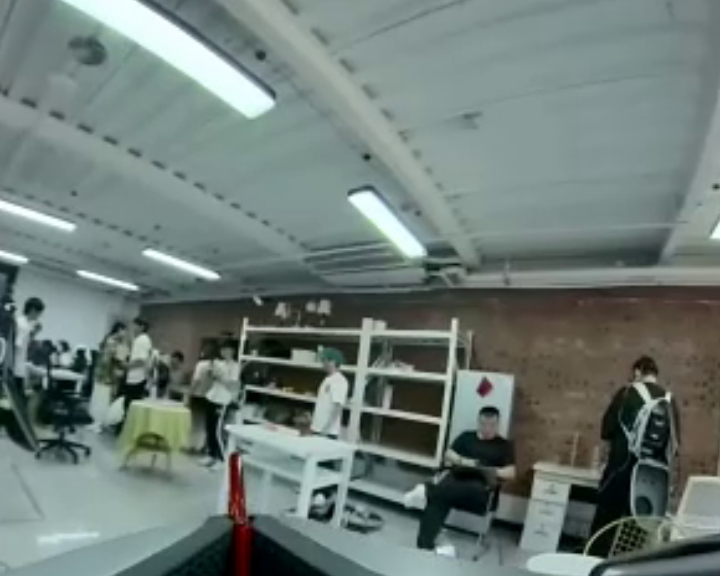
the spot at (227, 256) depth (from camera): 5.174 meters
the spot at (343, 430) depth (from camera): 4.058 meters
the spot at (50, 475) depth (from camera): 2.147 meters
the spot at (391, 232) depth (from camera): 3.249 meters
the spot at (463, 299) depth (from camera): 4.475 meters
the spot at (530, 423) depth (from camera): 3.760 meters
